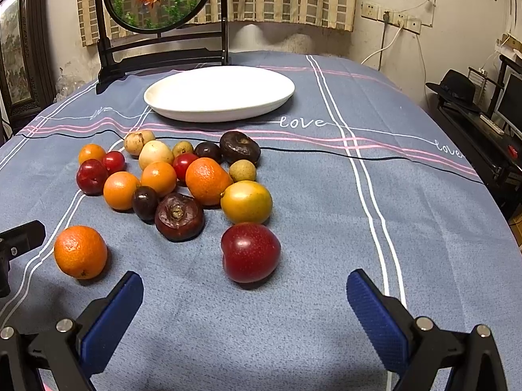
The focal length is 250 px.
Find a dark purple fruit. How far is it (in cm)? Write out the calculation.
Position in the image: (178, 214)
Opposite edges: (162, 234), (196, 201)
Apparent size = √((196 - 162)² + (234 - 201)²) = 47 px
Real size ≈ 3.9 cm
Depth = focal length · real size / apparent size = 250 · 3.9 / 47 = 20.7 cm
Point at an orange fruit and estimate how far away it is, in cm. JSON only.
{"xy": [80, 252], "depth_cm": 14.5}
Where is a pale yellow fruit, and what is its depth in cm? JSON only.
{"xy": [154, 151], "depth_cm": 23.8}
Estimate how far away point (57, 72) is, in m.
1.136
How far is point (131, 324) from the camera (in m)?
0.139
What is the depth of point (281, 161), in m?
0.270
